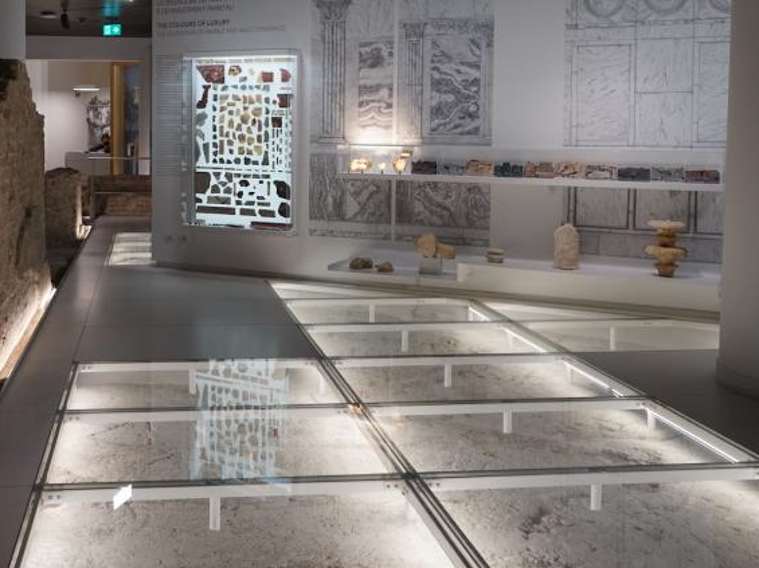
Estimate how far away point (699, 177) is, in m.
9.539
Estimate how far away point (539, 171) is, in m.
10.273
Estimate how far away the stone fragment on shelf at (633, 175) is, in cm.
984.8
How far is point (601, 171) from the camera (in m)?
10.008
